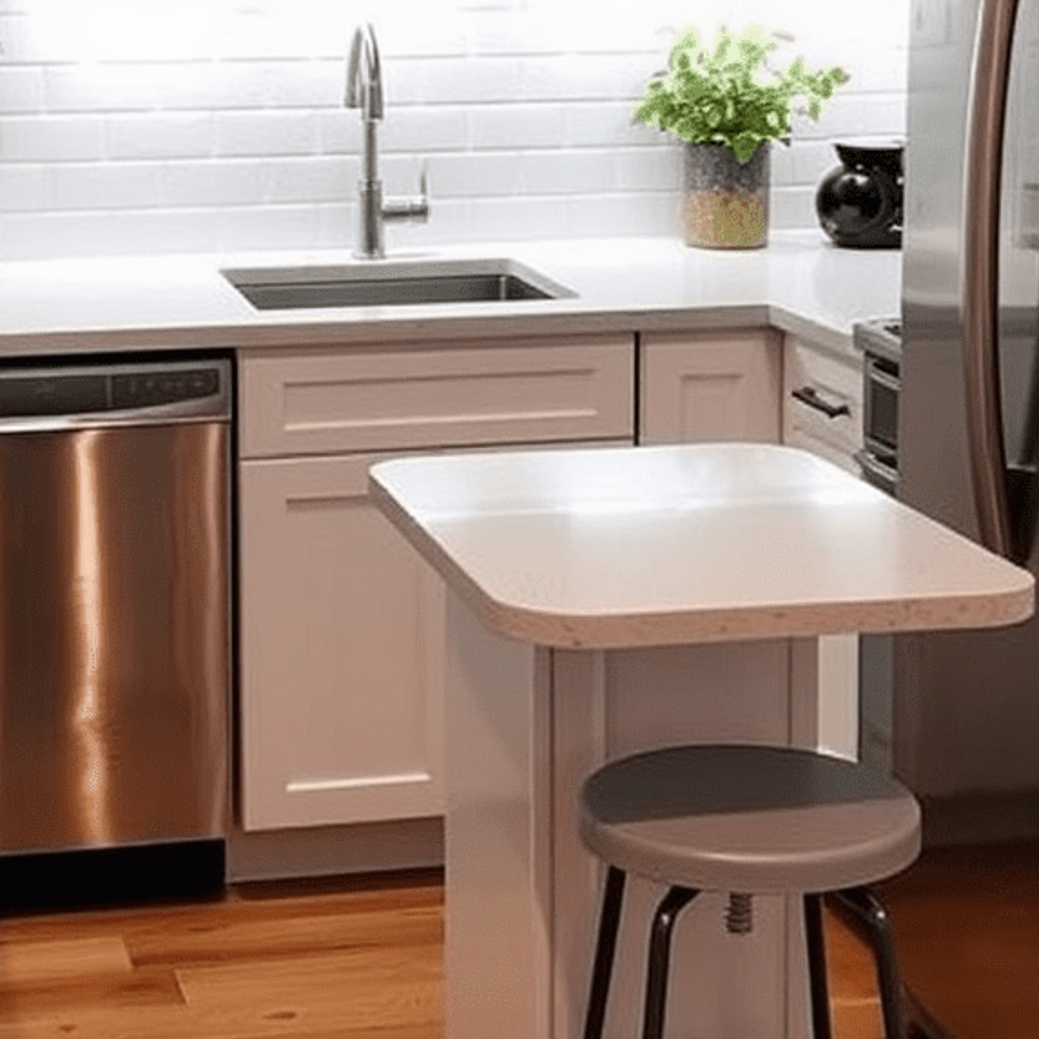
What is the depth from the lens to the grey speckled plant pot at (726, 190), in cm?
440.2
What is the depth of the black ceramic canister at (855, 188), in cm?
432.4
